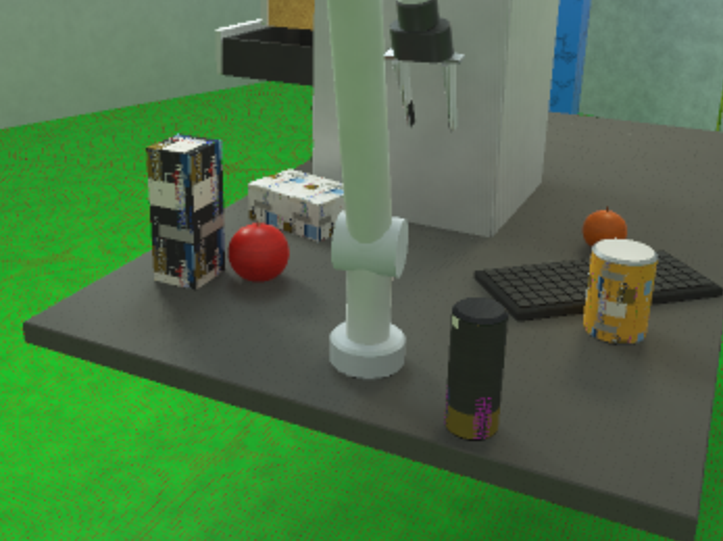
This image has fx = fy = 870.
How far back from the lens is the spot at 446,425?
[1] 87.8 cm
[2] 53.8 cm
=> 1
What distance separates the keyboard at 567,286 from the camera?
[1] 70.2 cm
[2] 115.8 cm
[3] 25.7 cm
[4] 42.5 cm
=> 2
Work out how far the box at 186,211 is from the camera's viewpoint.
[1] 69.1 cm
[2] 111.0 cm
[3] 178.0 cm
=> 2
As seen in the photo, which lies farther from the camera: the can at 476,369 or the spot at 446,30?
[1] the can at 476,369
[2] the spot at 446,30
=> 2
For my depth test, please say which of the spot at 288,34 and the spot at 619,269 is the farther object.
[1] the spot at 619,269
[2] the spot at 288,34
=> 2
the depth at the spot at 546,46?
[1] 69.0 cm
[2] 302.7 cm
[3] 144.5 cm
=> 3
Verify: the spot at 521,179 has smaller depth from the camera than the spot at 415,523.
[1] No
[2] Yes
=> 2
